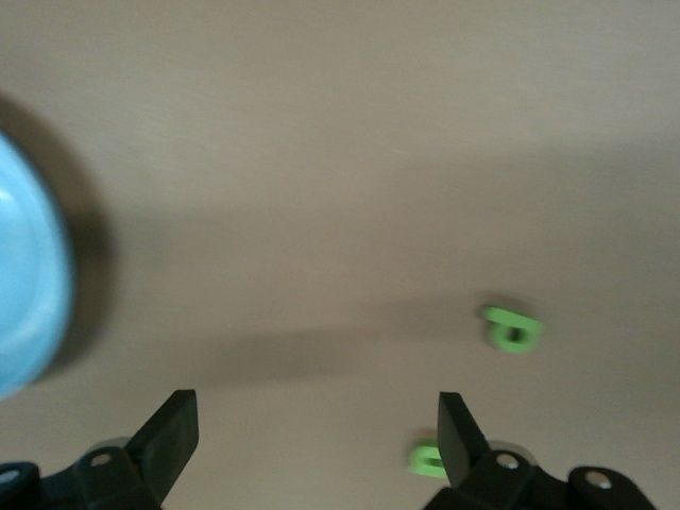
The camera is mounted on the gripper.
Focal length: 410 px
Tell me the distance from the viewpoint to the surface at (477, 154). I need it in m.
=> 0.226 meters.
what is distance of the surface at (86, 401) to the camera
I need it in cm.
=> 27.7 centimeters.
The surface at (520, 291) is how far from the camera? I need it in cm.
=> 24.5 centimeters.
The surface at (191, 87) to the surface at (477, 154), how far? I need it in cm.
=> 16.1 centimeters.
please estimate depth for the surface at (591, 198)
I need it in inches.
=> 9.0 inches.
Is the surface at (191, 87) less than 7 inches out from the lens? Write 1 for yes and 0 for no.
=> 0
